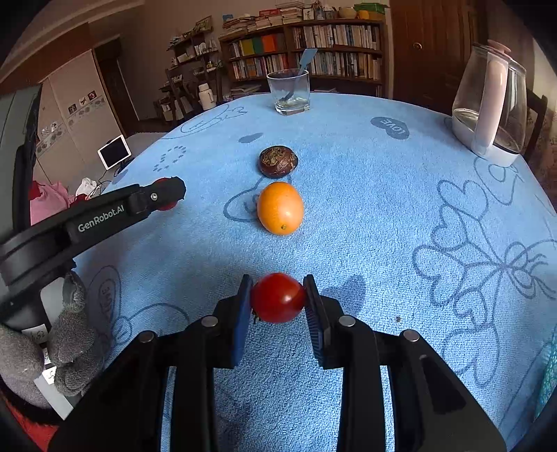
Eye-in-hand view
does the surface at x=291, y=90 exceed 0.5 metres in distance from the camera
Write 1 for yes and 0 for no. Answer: 0
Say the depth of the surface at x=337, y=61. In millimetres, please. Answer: approximately 1284 millimetres
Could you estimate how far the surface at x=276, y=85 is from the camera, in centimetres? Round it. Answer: approximately 30 centimetres
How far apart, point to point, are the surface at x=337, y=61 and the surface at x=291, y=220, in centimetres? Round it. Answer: approximately 181 centimetres
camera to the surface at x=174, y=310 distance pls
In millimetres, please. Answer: approximately 140 millimetres
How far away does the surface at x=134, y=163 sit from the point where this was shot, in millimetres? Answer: approximately 303 millimetres
